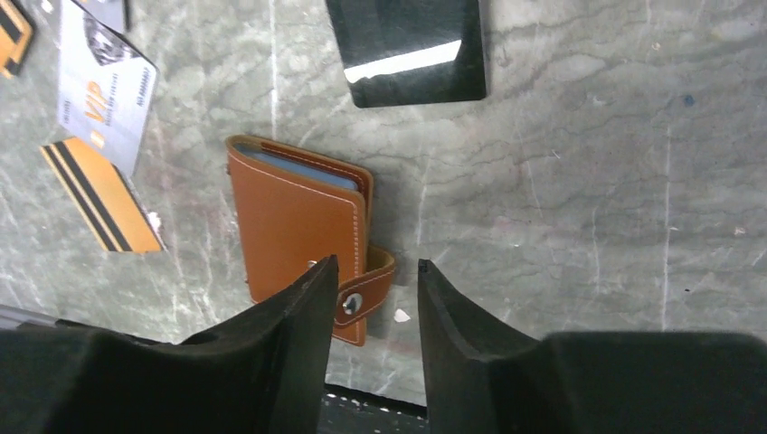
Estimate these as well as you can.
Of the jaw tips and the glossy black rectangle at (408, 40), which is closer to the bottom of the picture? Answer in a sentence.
The jaw tips are closer to the bottom edge than the glossy black rectangle at (408, 40).
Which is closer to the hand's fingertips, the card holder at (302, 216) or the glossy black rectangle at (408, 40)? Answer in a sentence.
Of the card holder at (302, 216) and the glossy black rectangle at (408, 40), the one the claw is nearest to is the card holder.
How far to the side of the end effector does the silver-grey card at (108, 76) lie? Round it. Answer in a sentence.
Measured sideways from the fingers, the position of the silver-grey card at (108, 76) is 14 centimetres left.
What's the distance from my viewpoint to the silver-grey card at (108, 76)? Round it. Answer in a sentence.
The camera depth at the silver-grey card at (108, 76) is 20 centimetres.
